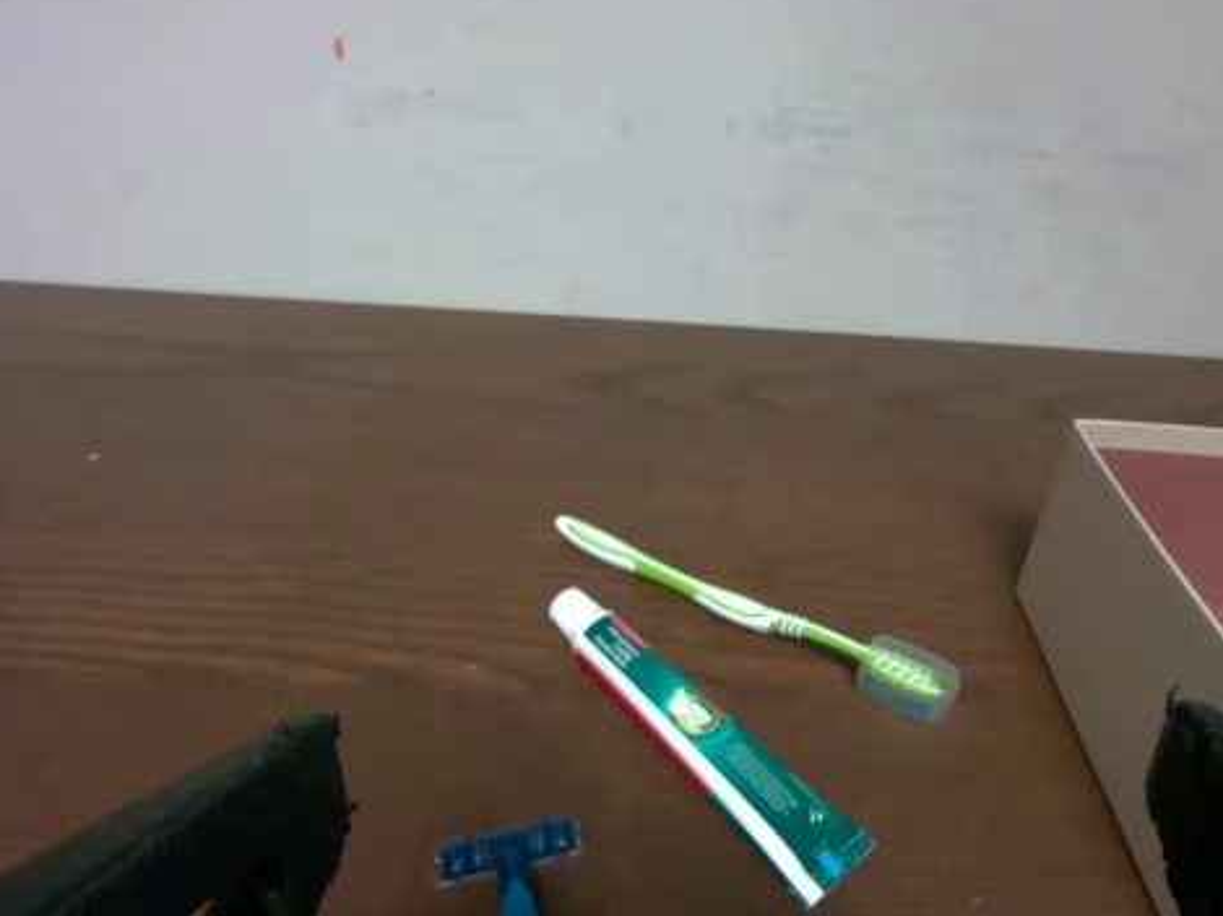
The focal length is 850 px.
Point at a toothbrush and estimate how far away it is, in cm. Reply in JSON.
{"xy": [896, 670], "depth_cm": 31.9}
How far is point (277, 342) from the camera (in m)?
0.535
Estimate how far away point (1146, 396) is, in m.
0.584
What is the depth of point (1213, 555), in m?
0.384
